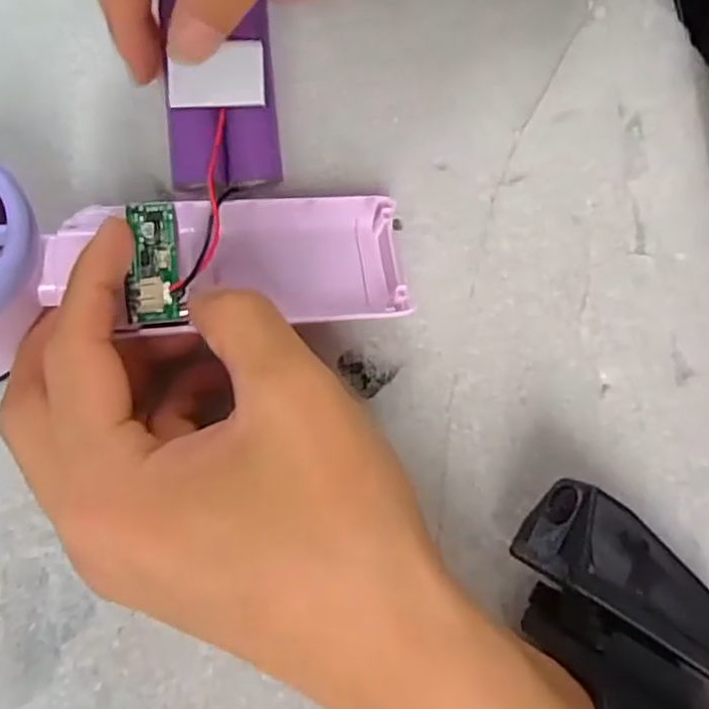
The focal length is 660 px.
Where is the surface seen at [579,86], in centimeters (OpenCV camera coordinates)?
(8.4, -9.9, 23.7)

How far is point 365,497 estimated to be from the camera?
0.153 metres

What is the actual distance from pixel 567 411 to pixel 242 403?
0.395ft

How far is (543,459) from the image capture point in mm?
226

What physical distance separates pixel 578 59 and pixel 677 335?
106 mm

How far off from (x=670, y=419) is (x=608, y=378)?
0.076 ft

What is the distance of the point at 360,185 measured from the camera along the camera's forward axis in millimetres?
229

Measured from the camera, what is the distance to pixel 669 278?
0.234m

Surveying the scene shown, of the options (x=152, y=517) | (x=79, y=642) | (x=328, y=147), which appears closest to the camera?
(x=152, y=517)

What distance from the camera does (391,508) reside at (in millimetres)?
155

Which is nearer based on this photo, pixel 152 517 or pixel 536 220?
pixel 152 517

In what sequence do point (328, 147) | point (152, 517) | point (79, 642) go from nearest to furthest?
point (152, 517) < point (79, 642) < point (328, 147)

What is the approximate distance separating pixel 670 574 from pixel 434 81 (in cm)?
17.3

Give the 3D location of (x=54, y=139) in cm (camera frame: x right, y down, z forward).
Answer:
(-10.5, -7.5, 21.7)

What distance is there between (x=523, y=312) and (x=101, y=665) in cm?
17.2

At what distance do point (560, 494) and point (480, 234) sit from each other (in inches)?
3.48

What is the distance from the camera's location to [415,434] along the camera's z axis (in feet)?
0.740

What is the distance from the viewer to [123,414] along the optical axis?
0.507 feet

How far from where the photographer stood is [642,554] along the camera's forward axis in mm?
190

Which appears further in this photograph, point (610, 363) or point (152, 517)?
point (610, 363)

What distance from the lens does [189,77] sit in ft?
0.649

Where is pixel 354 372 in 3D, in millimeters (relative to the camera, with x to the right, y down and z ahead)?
(0, 5, 230)

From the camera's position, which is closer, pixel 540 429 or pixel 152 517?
pixel 152 517
